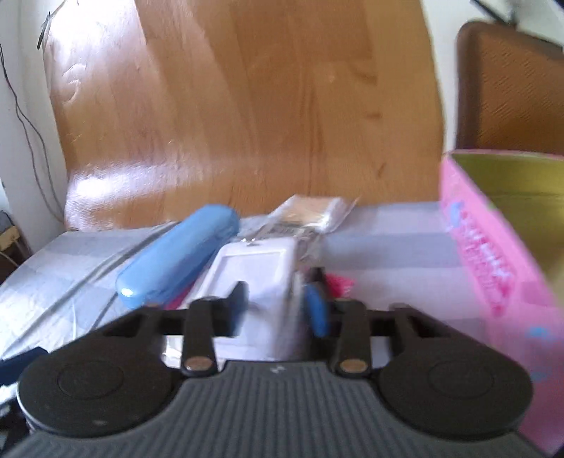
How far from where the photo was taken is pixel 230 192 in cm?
38.3

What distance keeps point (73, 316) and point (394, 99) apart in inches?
17.22

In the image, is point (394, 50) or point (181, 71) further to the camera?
point (181, 71)

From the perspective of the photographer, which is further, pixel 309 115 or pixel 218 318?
pixel 309 115

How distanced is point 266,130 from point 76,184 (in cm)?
45.2

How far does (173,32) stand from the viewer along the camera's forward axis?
0.885 ft

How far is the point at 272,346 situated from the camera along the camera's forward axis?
11.1 centimetres

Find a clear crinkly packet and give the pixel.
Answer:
(310, 211)

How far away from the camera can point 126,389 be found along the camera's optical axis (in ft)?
0.139

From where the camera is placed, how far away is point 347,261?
188 millimetres

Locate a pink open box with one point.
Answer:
[500,253]

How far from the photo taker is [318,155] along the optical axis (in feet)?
1.126

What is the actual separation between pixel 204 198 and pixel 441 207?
1.071 feet

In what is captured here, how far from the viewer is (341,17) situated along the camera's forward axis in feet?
0.767

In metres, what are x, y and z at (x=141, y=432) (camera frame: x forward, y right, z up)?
(0.032, -0.026, -0.037)

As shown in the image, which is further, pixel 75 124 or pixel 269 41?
pixel 75 124

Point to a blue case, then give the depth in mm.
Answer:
(176,260), 192 mm

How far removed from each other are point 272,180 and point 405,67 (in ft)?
0.797

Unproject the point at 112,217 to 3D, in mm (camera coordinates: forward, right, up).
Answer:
(427, -319, 26)

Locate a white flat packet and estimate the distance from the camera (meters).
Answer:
(261, 282), 0.146 meters

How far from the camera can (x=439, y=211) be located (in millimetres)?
220
